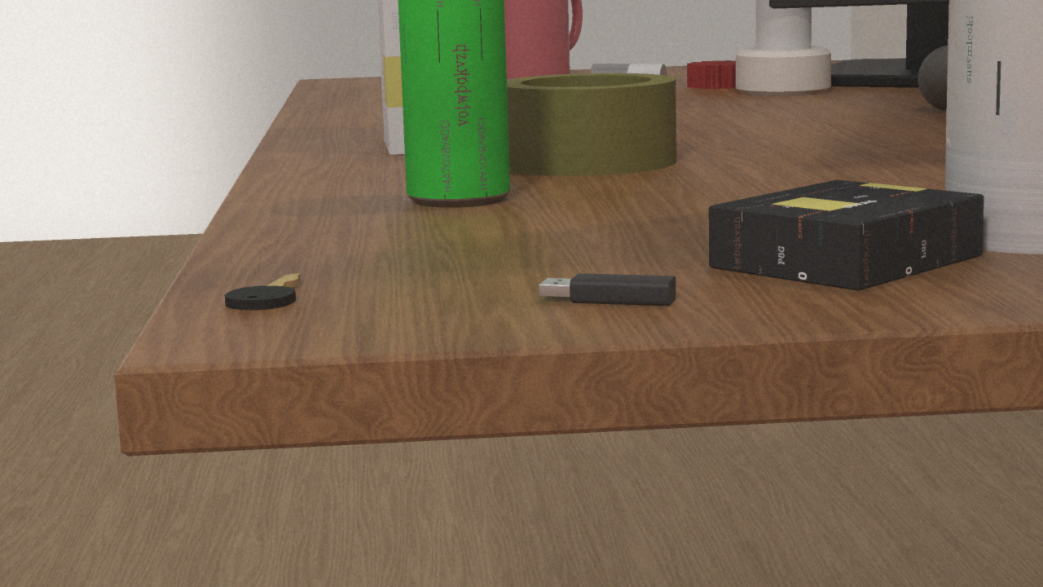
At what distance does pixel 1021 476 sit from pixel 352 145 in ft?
6.89

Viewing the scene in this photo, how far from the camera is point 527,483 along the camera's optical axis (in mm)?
2963

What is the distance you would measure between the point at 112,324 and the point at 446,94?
3.62 meters

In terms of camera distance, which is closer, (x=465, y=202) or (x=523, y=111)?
(x=465, y=202)

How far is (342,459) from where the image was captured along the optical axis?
10.266ft

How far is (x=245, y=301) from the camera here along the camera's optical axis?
2.041ft

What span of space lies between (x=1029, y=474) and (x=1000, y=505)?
0.18 m

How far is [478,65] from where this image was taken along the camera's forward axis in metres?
0.83

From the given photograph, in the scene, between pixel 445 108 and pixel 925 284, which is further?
pixel 445 108

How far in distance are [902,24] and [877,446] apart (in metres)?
3.54

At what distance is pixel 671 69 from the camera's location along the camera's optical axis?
1.62 meters

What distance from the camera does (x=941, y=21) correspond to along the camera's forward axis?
1.41 m

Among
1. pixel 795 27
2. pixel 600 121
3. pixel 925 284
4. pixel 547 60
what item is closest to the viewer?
pixel 925 284

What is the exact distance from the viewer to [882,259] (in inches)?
24.84

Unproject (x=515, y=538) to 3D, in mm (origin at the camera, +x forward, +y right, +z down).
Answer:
(2694, -10, 392)

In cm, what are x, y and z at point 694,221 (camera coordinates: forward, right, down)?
(78.2, 8.0, -3.3)

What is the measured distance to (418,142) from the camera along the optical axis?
2.750ft

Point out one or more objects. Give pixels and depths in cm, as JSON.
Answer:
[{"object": "box", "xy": [846, 233], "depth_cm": 62.3}, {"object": "gear", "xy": [711, 74], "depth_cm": 141.7}]
